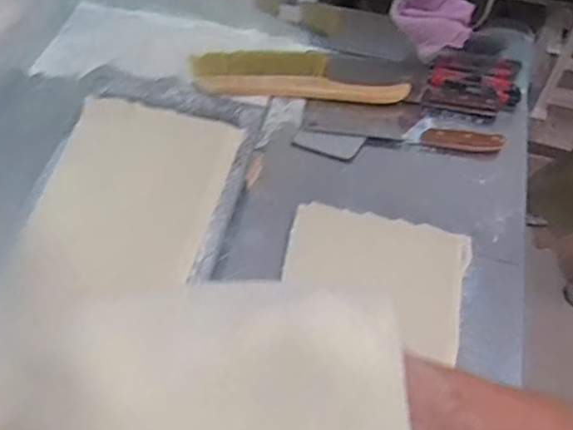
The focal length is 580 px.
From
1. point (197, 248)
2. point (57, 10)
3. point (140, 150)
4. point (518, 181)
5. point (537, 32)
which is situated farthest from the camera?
point (537, 32)

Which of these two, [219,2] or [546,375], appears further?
[546,375]

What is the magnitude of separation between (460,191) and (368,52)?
335 millimetres

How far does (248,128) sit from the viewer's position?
857mm

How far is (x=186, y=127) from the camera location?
0.83 m

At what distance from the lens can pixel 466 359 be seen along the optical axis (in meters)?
0.73

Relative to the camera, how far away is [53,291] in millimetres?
652

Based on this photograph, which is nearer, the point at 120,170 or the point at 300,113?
the point at 120,170

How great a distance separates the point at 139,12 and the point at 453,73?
1.884 ft

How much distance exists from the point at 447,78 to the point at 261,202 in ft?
1.34

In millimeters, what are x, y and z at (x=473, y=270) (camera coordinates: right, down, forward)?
(249, 74, 784)

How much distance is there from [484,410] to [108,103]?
0.71 metres

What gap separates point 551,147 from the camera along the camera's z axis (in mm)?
2276

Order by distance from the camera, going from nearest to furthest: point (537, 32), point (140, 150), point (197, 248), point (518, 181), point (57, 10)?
point (197, 248) → point (140, 150) → point (518, 181) → point (57, 10) → point (537, 32)

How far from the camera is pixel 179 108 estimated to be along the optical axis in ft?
2.83

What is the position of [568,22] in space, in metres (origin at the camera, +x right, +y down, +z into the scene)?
(0.928, -0.633, 1.945)

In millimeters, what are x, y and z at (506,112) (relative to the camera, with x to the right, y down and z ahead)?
(361, -168, 969)

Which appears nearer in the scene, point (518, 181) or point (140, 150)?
point (140, 150)

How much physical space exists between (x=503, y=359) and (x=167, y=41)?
0.75m

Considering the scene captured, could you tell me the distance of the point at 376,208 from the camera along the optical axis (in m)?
0.85

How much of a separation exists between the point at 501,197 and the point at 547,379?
1.38 meters

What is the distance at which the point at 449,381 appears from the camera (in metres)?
0.32

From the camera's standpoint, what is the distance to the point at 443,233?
80.5 cm
